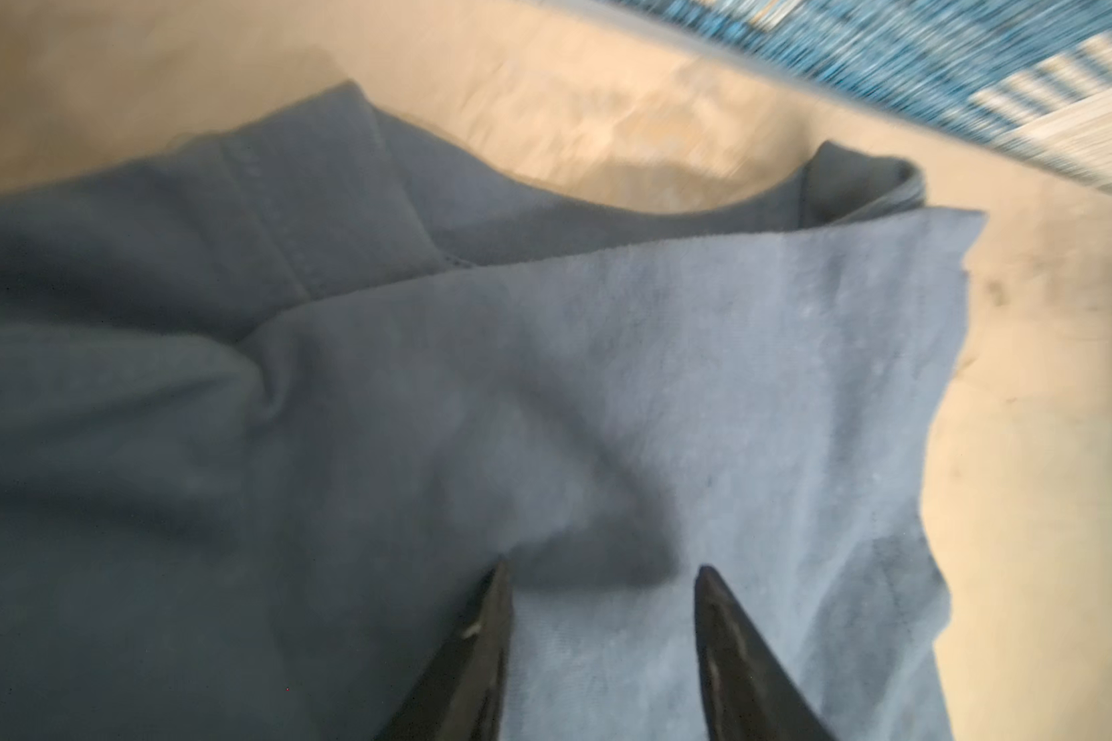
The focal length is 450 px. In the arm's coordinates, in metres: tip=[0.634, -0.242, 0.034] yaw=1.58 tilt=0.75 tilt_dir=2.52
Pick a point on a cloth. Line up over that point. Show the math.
Cloth: at (678, 358)
Where the gripper would land: (584, 578)
Offset right in the image ≈ 0.020 m
Offset up in the image ≈ 0.045 m
Image right, in the arm's axes = (cos(yaw), sin(yaw)) = (cos(1.58), sin(1.58)) = (-0.009, 1.000)
Image up, in the arm's axes = (-sin(yaw), cos(yaw)) = (-1.000, -0.009)
Move = offset right * image right + offset up * image up = 0.020 * (-0.009, 1.000) + 0.045 * (-1.000, -0.009) = (-0.045, 0.020) m
Goal = tip + move = (0.634, -0.242) + (-0.045, 0.020) = (0.589, -0.222) m
Length of the move = sqrt((-0.045)^2 + 0.020^2) = 0.049 m
Lined up before the move (within 0.02 m)? 0.049 >= 0.02, so no
